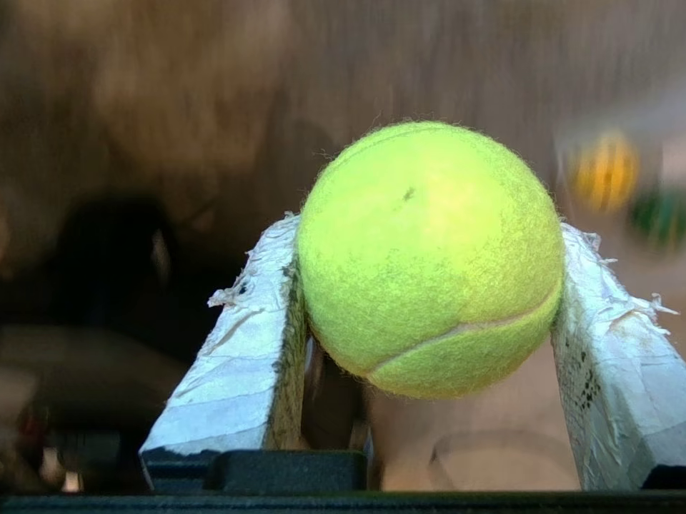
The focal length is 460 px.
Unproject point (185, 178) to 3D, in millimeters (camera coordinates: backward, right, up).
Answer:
(-546, -180, 90)

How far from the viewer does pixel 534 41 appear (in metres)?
0.405

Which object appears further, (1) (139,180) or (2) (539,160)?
(1) (139,180)

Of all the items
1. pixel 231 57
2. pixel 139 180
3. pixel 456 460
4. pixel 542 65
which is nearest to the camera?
pixel 542 65

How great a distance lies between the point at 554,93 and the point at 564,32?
0.054 meters

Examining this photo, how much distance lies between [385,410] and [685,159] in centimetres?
51.8

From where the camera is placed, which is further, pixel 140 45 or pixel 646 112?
pixel 140 45

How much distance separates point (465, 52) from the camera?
1.377 feet

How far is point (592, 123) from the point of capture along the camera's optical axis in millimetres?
432

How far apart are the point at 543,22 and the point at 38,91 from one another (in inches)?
20.41

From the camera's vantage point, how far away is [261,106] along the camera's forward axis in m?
0.484

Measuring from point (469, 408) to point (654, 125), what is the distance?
455mm

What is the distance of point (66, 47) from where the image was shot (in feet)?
1.595

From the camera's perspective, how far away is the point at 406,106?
457 millimetres

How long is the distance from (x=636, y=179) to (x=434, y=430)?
1.557 feet

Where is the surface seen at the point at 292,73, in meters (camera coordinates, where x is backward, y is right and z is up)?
(-0.459, -0.049, 0.182)

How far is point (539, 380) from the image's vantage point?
625 mm

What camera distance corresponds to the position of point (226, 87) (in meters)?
0.479

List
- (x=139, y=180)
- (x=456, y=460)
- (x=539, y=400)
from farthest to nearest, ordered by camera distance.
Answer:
(x=456, y=460) > (x=539, y=400) > (x=139, y=180)

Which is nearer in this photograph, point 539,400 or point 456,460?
point 539,400

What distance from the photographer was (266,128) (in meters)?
0.496

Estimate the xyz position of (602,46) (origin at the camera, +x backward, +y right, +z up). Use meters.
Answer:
(-0.396, 0.237, 0.193)

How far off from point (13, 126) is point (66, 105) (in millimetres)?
77
